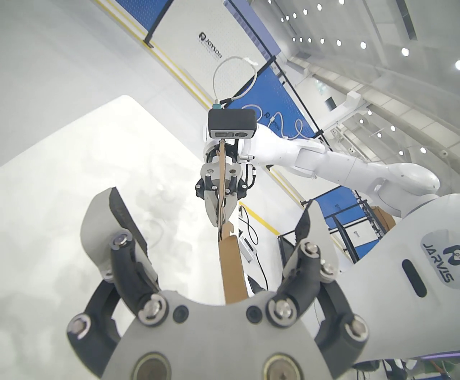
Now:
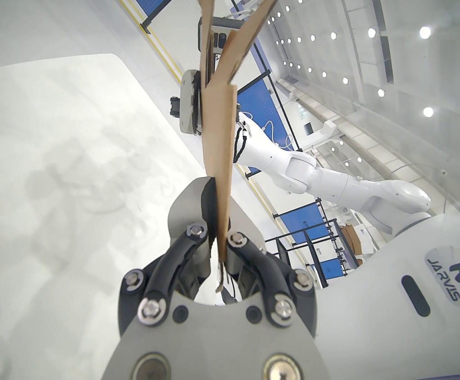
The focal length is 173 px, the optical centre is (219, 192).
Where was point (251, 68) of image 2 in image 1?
[255, 58]
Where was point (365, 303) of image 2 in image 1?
[371, 287]
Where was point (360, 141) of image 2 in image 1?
[391, 108]
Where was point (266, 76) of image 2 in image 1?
[273, 62]
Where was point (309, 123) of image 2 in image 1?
[330, 98]
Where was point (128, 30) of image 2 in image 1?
[132, 49]
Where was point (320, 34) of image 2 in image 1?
[326, 2]
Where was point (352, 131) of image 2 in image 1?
[379, 99]
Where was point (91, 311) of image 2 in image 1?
hidden
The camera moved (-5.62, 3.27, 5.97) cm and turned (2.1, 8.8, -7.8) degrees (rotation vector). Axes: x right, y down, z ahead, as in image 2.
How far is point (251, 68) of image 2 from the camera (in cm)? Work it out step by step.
Match in image 1: (255, 58)
Lens distortion: too large to triangulate
Depth ≈ 240.0 cm
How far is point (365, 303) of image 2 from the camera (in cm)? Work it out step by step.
Match in image 1: (371, 287)
Lens distortion: too large to triangulate
Depth ≈ 32.9 cm
